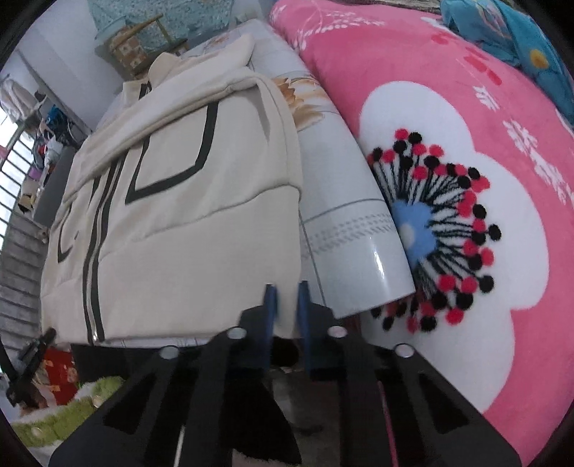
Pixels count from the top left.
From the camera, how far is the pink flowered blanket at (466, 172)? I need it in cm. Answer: Around 10.9 cm.
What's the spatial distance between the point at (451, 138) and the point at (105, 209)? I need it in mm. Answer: Around 374 mm.
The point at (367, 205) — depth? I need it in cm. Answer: Around 13.6 cm.
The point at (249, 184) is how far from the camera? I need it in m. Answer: Around 0.165 m.
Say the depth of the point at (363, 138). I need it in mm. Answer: Around 163 mm.
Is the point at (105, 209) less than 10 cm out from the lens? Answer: Nope.
